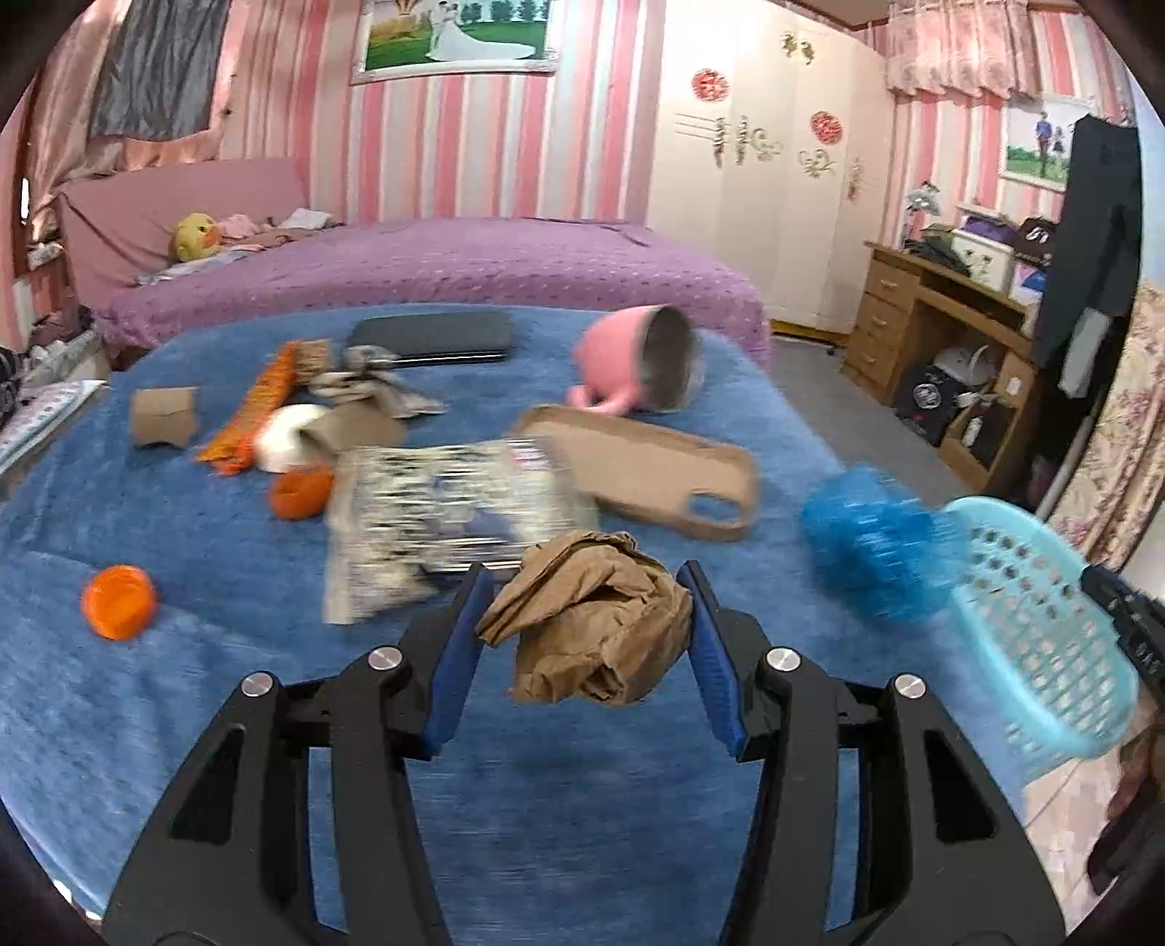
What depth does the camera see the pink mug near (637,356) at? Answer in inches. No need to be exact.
That's 11 in.
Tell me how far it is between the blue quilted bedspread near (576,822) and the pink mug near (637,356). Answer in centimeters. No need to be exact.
It comes to 26 cm.
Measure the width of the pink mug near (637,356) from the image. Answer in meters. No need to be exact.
Somewhere near 0.10 m.
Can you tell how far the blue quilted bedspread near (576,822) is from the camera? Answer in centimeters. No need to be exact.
Somewhere near 11 cm.
